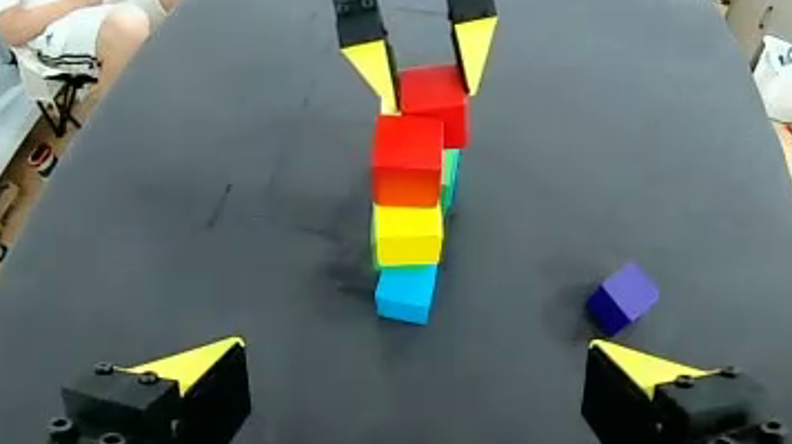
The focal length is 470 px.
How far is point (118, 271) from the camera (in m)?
0.282
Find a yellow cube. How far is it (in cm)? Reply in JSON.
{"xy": [404, 231], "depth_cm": 21.4}
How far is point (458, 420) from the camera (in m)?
0.239
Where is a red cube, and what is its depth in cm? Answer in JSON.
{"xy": [404, 143], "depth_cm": 20.6}
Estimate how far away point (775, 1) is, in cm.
143.9
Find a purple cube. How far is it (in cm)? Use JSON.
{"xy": [622, 300], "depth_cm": 25.4}
